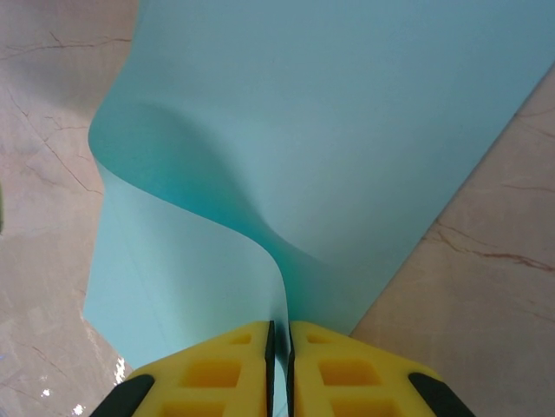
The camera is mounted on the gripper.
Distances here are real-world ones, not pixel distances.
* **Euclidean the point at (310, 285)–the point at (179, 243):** 2 inches.
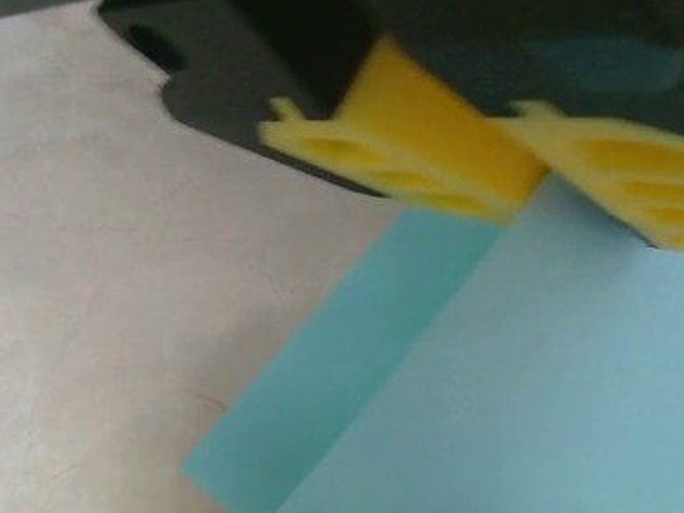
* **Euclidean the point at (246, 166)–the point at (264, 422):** 2 inches.
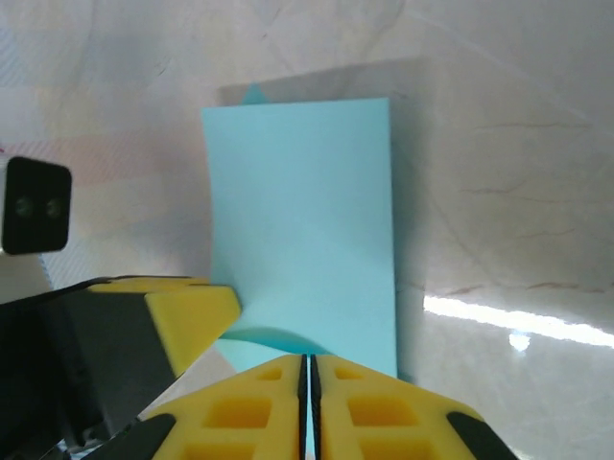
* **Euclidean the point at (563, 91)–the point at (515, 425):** 4 inches.
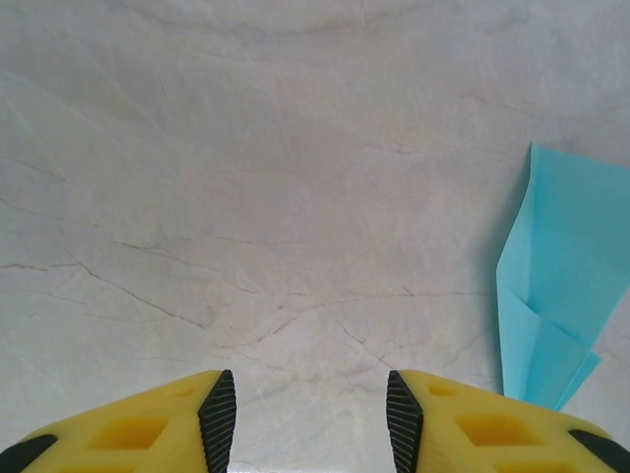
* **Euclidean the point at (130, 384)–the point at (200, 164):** 4 inches.
